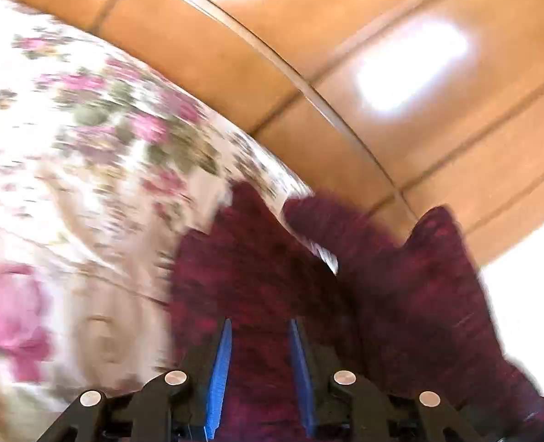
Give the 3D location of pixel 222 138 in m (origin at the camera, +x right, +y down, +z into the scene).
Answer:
(-0.071, -0.124, 0.405)

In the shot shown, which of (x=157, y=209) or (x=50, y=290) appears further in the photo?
(x=157, y=209)

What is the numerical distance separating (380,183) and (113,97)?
2.041 feet

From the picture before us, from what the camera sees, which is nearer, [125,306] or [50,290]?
[50,290]

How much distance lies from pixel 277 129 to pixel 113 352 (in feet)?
1.706

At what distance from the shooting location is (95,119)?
9.35 inches

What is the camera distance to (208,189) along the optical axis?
0.310 metres

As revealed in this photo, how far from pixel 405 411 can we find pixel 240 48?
1.765 ft

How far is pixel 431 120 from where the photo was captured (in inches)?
22.12

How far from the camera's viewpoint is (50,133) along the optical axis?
186 mm

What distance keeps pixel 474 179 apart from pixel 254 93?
0.670 meters

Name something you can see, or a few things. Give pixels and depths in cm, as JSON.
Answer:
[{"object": "flowered bedspread", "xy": [32, 225], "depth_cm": 13.9}]

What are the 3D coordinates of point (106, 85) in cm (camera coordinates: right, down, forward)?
(-19.5, -17.0, 27.2)

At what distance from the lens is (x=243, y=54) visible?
45.2 centimetres

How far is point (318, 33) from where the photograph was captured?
1.416 feet

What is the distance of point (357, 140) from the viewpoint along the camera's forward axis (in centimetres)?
60.1

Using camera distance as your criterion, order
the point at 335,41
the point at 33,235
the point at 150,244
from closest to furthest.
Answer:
the point at 33,235, the point at 150,244, the point at 335,41

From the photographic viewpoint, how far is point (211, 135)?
380 mm
